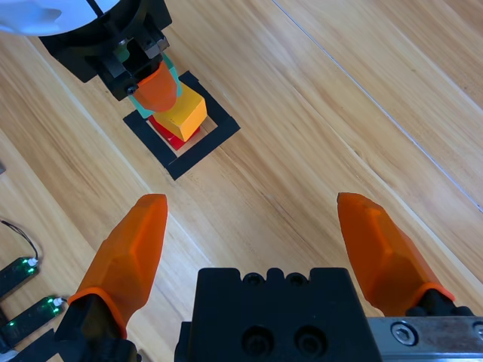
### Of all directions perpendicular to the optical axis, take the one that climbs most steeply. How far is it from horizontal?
12°

